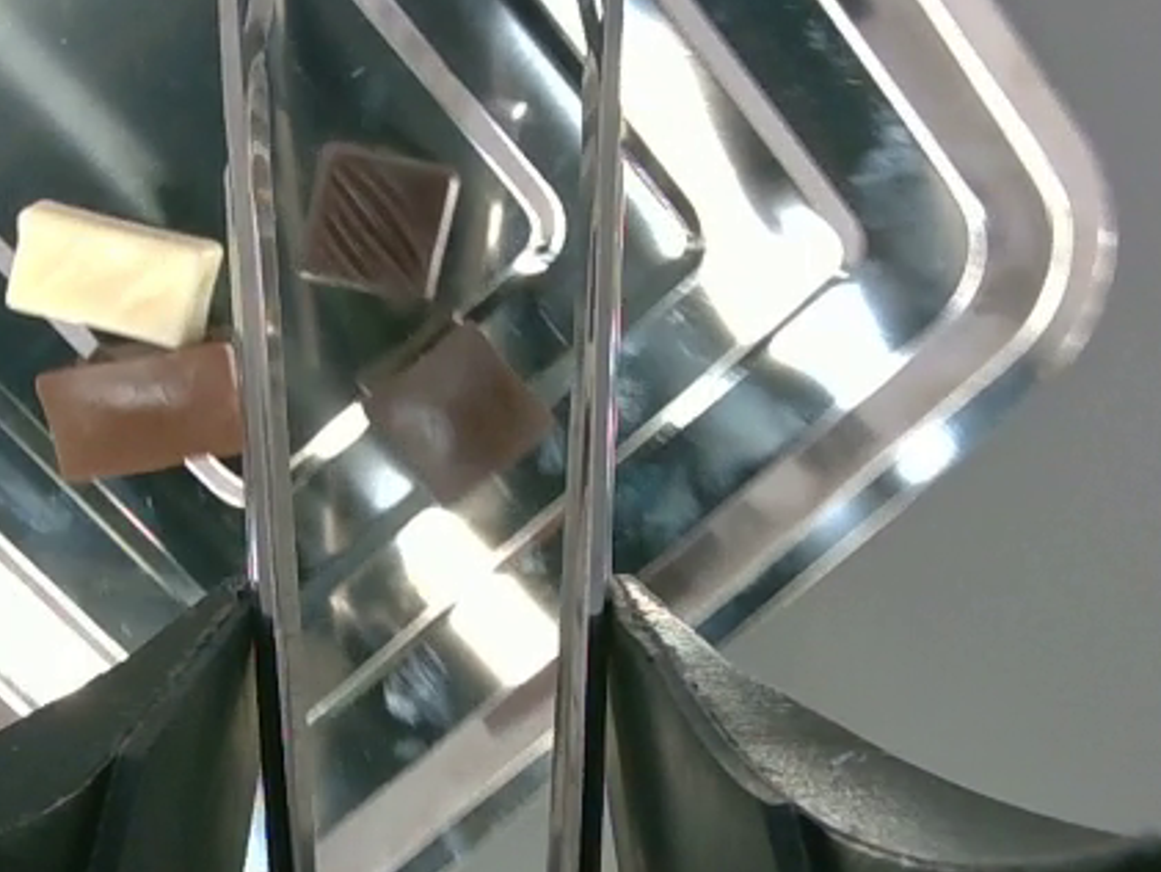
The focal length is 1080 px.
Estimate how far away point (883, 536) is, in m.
0.234
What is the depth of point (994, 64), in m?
0.205
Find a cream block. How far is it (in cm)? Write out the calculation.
Pixel: (97, 271)
Edge pixels: (18, 253), (211, 299)
Apparent size = √((211 - 18)² + (299 - 253)²) = 198 px
Physical size ≈ 3.5 cm
Distance = focal length · physical size / apparent size = 1080 · 3.5 / 198 = 19.1 cm
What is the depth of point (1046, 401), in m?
0.229
